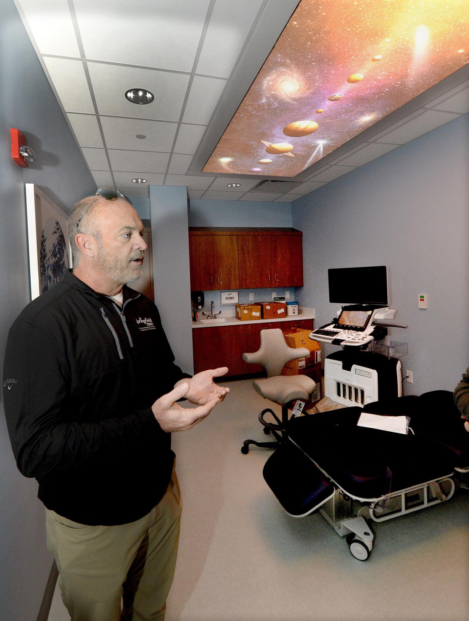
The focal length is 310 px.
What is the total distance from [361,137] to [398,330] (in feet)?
6.52

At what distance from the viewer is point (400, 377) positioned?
9.21ft

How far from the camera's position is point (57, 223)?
1.86 m

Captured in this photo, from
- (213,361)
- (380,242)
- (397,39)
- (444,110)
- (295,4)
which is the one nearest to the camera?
(295,4)

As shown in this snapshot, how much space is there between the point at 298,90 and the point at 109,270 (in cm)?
201

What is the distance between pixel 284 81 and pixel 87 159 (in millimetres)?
2160

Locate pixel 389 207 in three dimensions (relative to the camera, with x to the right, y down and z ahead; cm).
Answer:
(170, -113, 342)

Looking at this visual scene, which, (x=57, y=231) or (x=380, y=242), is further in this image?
(x=380, y=242)

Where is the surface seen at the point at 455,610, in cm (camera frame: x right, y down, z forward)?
(105, 142, 147)

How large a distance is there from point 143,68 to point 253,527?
2978 millimetres

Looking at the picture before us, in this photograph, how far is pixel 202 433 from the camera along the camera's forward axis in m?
3.28

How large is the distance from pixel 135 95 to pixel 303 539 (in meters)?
3.11

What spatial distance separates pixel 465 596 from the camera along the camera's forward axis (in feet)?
5.02

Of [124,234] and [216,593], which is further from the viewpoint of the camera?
[216,593]

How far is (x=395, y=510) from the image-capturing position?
2.00 m

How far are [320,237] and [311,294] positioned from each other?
3.06 feet

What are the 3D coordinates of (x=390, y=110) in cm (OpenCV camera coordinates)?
(126, -161, 252)

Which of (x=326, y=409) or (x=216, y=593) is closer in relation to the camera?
(x=216, y=593)

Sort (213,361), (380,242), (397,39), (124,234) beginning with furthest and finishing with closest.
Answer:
(213,361) > (380,242) > (397,39) > (124,234)

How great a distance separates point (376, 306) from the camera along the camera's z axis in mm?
3096

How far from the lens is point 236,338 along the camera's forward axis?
4.84m

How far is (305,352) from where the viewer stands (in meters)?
3.44

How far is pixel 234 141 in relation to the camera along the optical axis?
9.62ft
